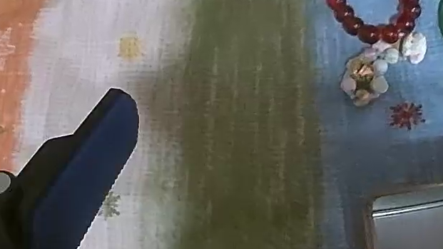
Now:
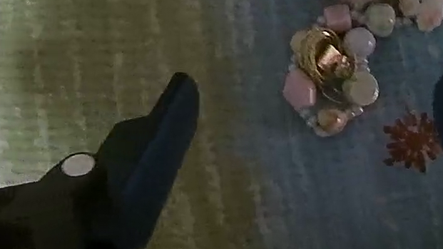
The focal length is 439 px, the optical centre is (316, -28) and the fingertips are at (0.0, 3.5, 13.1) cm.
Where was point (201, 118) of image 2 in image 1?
[299, 94]
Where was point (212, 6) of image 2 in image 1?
[309, 46]
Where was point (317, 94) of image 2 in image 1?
[357, 86]
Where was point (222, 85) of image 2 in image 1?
[311, 80]
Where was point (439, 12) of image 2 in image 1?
[421, 54]
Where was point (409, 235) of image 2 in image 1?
[399, 167]
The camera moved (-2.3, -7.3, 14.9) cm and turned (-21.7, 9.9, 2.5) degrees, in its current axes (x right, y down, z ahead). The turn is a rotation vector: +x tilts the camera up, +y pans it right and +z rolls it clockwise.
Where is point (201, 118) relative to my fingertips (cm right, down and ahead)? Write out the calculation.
Match in image 1: (299, 94)
Lens distortion: noticeable, but triangulation still works here
With the camera's turn undone = (299, 94) rotated by (21.7, -9.9, -2.5) degrees = (224, -73)
Disparity in y = -73 - 118 = -191 px
Pixels from centre = -73 - (-28) = -45 px
Depth = (focal length · move down - pixels from centre · move ahead) / disparity = (439 · (-7.3) - (-45) · 14.9) / (-191) = (-3204.7 - (-670.5)) / (-191) = -2534.2 / (-191) = 13.3 cm
Right of the camera ≈ -3.7 cm
Down from the camera ≈ 4.7 cm
From the fingertips = (right, down, depth) - fingertips = (-3.7, 4.7, 13.3) - (0.0, 3.5, 13.1) = (-3.7, 1.2, 0.2) cm
Is that point where the fingertips would close? maybe
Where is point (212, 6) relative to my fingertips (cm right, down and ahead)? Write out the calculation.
Match in image 1: (309, 46)
Lens distortion: small
With the camera's turn undone = (309, 46) rotated by (21.7, -9.9, -2.5) degrees = (230, -121)
Disparity in y = -121 - 6 = -127 px
Pixels from centre = -121 - (-28) = -93 px
Depth = (focal length · move down - pixels from centre · move ahead) / disparity = (439 · (-7.3) - (-93) · 14.9) / (-127) = (-3204.7 - (-1385.7)) / (-127) = -1819 / (-127) = 14.3 cm
Right of the camera = (x - centre x) · depth / focal length = (212 - 316) · 14.3 / 439 = -3.4 cm
Down from the camera = (y - centre y) · depth / focal length = (6 - (-28)) · 14.3 / 439 = 1.1 cm
From the fingertips = (right, down, depth) - fingertips = (-3.4, 1.1, 14.3) - (0.0, 3.5, 13.1) = (-3.4, -2.4, 1.2) cm
Is that point where the fingertips would close? no
